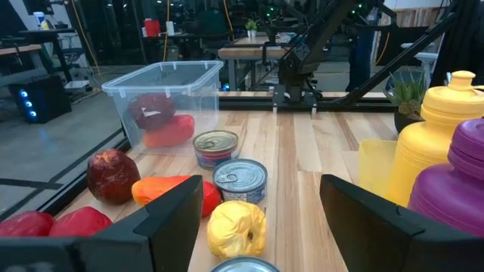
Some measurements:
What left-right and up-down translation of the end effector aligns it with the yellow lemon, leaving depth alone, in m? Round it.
left by 0.02 m, down by 0.12 m
